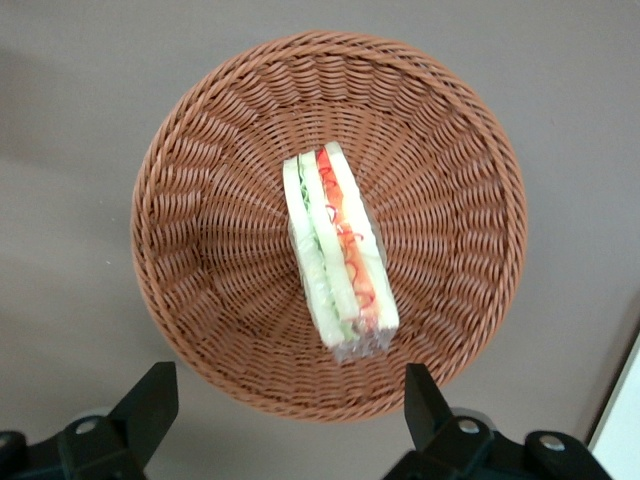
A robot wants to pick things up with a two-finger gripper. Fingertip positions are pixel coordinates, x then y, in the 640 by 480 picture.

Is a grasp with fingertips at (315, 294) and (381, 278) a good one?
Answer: No

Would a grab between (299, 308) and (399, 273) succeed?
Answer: Yes

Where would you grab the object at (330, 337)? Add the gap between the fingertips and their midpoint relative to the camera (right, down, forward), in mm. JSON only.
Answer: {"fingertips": [[299, 299], [386, 254]], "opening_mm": 62, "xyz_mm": [13, 20, 244]}

